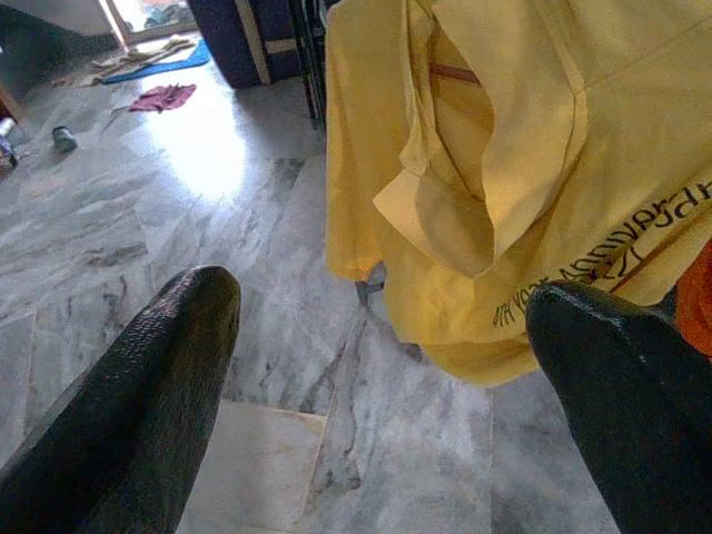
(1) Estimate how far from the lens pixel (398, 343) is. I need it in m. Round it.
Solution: roughly 0.97 meters
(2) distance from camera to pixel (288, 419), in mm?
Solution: roughly 881 millimeters
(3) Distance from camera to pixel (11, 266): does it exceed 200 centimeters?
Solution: no
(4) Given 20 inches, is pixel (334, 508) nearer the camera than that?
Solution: no
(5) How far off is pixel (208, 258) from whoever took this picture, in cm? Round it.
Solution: roughly 122 centimeters
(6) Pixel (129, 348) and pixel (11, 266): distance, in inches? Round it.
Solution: roughly 61 inches
